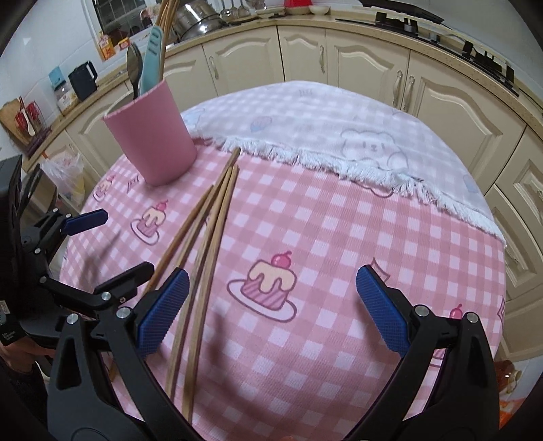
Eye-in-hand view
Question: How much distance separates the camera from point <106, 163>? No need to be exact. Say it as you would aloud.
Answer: Thirty-five inches

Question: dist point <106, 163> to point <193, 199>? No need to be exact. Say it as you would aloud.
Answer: Forty-five inches

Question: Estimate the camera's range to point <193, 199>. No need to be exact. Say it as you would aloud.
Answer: Eight inches

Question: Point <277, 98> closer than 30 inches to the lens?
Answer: Yes

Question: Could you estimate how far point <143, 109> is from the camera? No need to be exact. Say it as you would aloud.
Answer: Six inches

